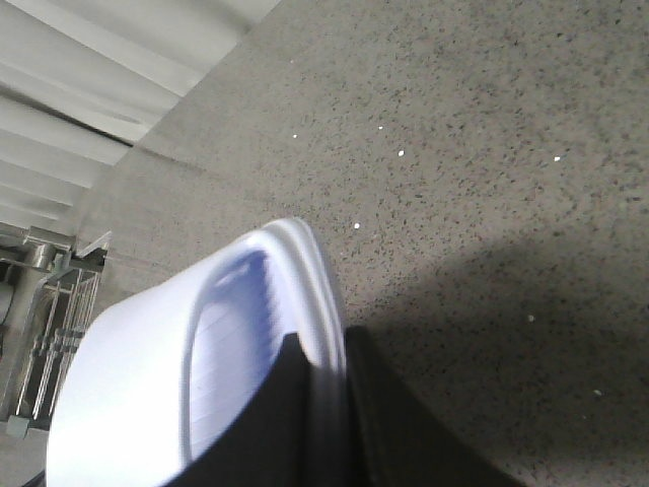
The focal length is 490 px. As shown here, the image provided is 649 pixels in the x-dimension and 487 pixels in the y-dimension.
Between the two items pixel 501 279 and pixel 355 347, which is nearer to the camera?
pixel 355 347

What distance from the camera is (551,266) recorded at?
244 mm

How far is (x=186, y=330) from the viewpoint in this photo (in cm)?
13.1

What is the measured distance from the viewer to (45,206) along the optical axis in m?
1.267

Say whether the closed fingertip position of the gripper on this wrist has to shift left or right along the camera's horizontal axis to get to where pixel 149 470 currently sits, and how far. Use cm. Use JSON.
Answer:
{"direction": "left", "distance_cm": 4.3}

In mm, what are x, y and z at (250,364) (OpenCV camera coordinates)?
(-23, 40, 151)

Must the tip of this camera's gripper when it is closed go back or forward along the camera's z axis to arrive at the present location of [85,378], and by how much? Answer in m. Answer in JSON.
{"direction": "forward", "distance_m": 0.026}

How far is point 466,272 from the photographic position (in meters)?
0.280

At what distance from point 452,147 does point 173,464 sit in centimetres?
25.8

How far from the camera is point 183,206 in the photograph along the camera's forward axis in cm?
66.5

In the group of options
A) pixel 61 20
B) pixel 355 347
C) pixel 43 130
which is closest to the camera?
pixel 355 347

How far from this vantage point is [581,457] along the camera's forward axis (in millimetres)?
207

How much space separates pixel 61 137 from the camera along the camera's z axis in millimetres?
958

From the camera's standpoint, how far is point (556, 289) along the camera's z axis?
0.238 m

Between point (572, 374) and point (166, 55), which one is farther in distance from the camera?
point (166, 55)

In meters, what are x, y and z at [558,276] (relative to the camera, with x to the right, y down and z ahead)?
(0.110, 0.021, 0.240)

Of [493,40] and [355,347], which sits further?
[493,40]

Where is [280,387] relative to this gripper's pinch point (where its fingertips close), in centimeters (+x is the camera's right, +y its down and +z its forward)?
(-0.9, -0.5, -3.0)

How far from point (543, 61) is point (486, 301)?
141 mm

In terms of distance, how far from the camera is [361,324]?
1.092 ft

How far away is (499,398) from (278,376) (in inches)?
7.29

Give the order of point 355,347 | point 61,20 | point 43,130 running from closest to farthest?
point 355,347, point 61,20, point 43,130

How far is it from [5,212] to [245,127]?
3.384 feet

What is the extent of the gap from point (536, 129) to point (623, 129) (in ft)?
0.149

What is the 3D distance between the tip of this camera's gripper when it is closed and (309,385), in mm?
29

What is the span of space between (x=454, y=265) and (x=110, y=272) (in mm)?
710

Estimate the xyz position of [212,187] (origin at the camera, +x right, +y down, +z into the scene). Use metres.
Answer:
(-0.142, -0.056, 0.608)
